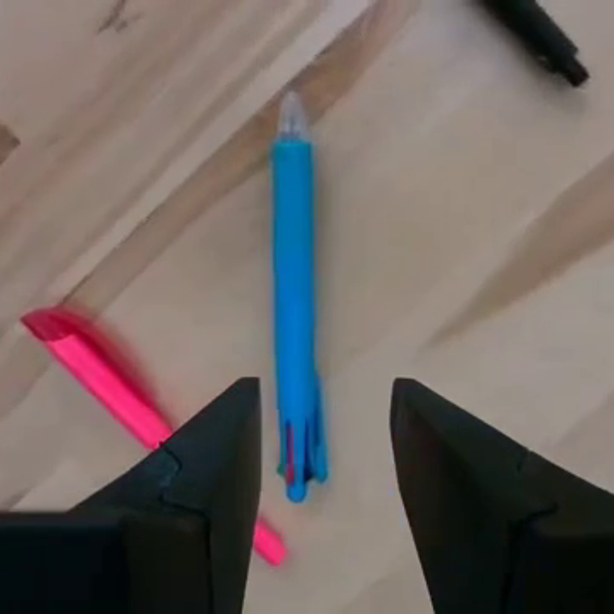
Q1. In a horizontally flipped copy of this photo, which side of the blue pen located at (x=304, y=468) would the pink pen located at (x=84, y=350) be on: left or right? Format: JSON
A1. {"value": "right"}

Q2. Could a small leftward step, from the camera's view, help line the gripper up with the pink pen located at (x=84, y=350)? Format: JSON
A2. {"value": "yes"}

